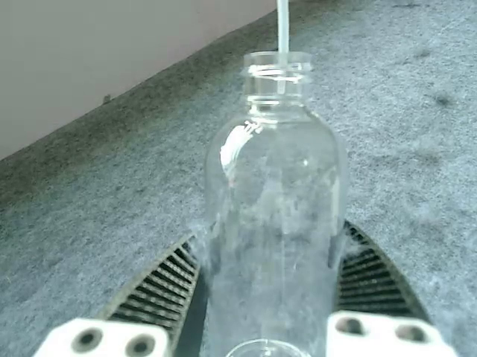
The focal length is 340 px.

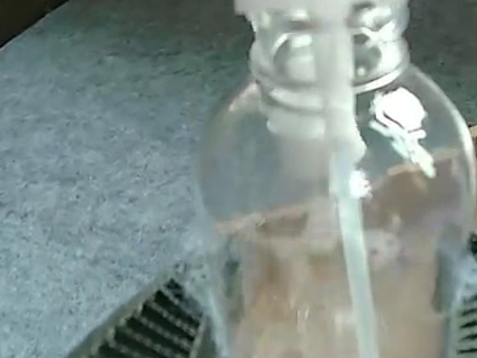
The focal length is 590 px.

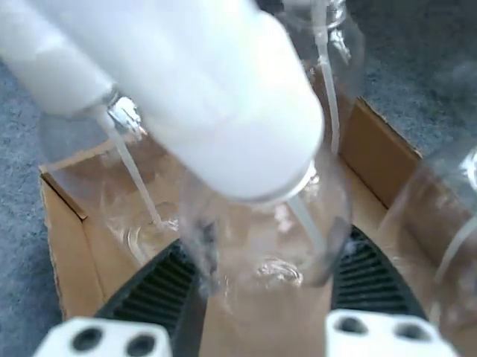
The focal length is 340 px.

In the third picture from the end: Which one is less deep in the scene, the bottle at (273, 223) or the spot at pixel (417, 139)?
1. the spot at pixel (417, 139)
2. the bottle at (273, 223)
2. the bottle at (273, 223)

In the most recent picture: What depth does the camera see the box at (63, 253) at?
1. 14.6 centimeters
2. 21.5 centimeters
1. 14.6 centimeters

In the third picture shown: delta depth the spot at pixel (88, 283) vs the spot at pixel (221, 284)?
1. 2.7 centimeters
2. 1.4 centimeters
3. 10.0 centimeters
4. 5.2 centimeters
4. 5.2 centimeters

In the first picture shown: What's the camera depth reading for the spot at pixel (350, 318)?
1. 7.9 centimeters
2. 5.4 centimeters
1. 7.9 centimeters

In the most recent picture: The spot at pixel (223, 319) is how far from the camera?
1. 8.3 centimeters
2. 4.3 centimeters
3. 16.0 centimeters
3. 16.0 centimeters

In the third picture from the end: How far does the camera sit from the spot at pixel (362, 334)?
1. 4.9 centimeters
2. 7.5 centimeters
2. 7.5 centimeters

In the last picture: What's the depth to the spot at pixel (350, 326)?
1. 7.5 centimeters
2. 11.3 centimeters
1. 7.5 centimeters

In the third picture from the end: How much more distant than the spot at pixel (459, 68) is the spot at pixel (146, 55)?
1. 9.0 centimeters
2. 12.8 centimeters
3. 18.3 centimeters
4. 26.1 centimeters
2. 12.8 centimeters

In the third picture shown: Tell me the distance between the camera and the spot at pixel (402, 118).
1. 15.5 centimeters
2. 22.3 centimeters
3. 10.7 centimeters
2. 22.3 centimeters

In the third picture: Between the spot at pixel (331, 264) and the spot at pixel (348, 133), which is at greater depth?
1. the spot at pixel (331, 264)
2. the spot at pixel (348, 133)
2. the spot at pixel (348, 133)

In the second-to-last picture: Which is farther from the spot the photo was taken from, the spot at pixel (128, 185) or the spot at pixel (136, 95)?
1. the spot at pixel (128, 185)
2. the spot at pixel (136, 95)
2. the spot at pixel (136, 95)

